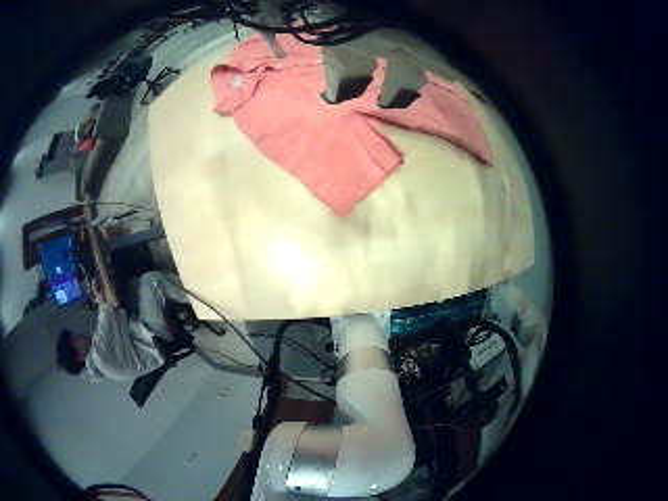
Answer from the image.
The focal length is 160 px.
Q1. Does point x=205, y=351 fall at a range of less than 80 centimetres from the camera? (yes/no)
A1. no

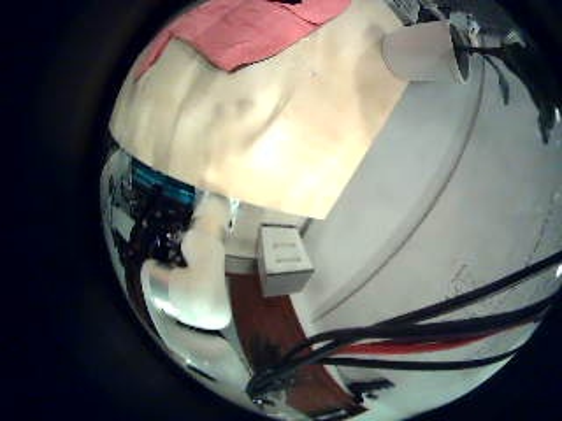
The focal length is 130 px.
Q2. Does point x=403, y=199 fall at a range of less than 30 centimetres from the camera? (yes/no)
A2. no

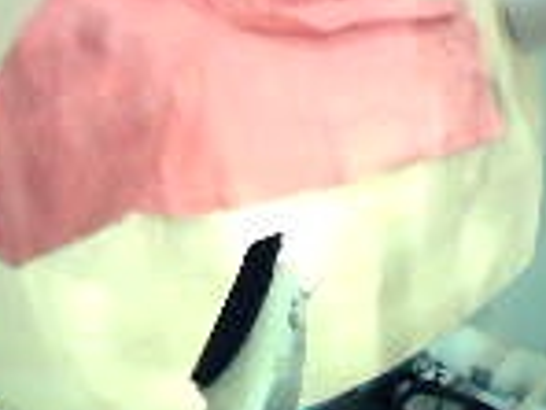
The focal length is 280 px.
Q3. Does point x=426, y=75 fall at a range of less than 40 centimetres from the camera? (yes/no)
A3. yes

